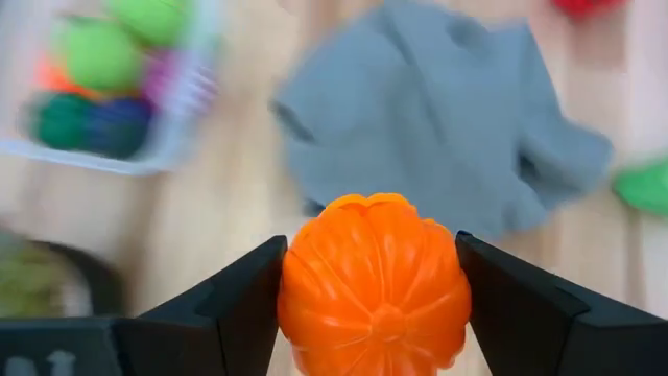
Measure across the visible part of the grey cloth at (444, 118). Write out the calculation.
Actual size ≈ 21.7 cm
Edge pixels: (277, 95), (610, 142)
Apparent size = √((610 − 277)² + (142 − 95)²) = 336 px
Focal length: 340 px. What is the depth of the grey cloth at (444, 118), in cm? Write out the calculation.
Distance from the camera = focal length × actual size / apparent size = 340 × 21.7 / 336 = 22.0 cm
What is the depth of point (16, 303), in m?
0.20
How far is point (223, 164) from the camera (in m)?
0.28
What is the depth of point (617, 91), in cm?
24.9
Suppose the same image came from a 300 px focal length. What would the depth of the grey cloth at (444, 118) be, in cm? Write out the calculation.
Distance from the camera = focal length × actual size / apparent size = 300 × 21.7 / 336 = 19.4 cm
